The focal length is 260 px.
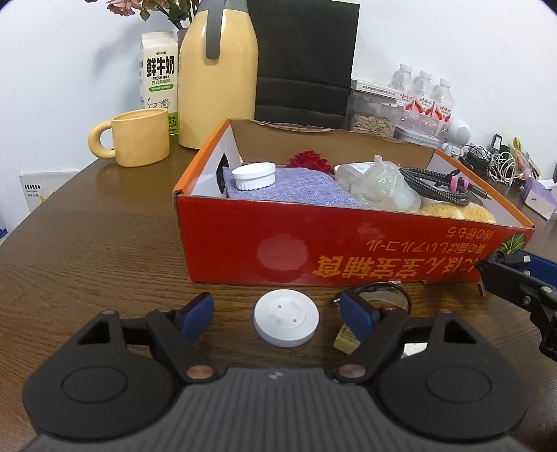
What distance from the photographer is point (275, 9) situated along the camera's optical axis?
1.268 feet

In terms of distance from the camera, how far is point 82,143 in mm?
634

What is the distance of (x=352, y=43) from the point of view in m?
0.409

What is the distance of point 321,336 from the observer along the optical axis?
0.153 metres

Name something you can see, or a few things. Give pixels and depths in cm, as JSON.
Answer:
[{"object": "yellow sponge", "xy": [456, 211], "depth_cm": 19.5}, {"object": "table", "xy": [87, 243], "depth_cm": 19.9}, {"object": "white disc", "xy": [285, 322], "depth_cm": 15.0}]

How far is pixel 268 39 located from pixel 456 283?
1.745 ft

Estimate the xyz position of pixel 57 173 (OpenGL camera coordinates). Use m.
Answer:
(-0.807, 0.216, -0.683)

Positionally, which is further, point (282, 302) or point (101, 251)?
point (101, 251)

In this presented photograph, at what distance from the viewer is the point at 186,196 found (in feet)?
0.447

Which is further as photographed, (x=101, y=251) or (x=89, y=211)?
(x=89, y=211)

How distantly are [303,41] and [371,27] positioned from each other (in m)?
0.222

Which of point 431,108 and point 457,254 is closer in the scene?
point 457,254

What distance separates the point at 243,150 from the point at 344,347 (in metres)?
0.286

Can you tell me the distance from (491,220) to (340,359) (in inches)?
7.98

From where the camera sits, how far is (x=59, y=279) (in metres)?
0.159

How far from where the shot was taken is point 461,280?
0.642ft

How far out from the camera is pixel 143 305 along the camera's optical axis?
15.7cm

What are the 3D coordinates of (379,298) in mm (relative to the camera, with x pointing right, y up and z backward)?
(74, -48, -173)
